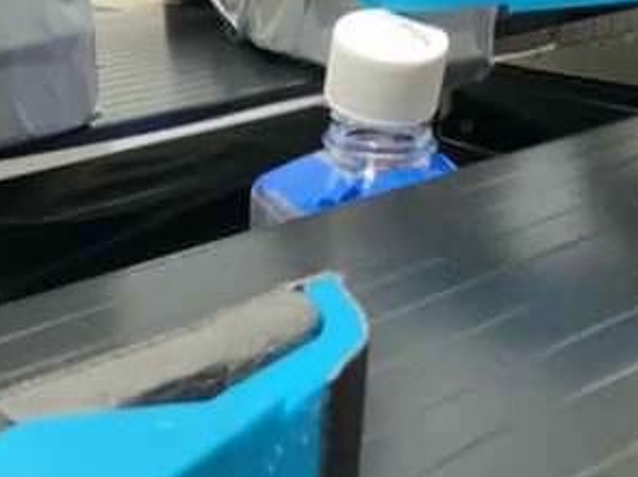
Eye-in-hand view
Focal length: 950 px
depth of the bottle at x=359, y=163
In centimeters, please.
~29.5 centimeters
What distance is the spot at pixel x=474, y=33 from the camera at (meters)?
~0.420 meters
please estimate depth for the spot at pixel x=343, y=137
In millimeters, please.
~299 millimeters
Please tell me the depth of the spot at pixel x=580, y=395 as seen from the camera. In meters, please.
~0.172 meters
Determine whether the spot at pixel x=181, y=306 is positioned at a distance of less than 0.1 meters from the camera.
No
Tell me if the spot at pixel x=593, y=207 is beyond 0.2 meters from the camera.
Yes
